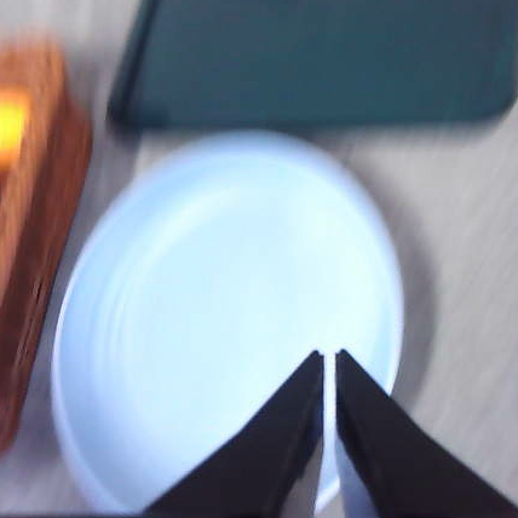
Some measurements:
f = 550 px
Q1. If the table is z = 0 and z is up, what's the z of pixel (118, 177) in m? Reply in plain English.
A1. It's 0.000 metres up.

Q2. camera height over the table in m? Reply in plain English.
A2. The camera is at 0.243 metres.

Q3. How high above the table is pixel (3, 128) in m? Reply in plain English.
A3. It's 0.042 metres up.

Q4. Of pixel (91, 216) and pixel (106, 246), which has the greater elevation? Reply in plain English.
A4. It's pixel (106, 246).

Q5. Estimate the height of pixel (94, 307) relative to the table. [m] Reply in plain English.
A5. Its height is 0.016 metres.

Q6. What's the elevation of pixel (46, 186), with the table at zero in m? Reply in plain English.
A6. It's 0.037 metres up.

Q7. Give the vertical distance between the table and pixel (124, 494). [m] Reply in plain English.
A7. Its height is 0.023 metres.

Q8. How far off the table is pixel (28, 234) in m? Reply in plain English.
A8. Its height is 0.043 metres.

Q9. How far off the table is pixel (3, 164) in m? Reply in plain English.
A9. It's 0.016 metres up.

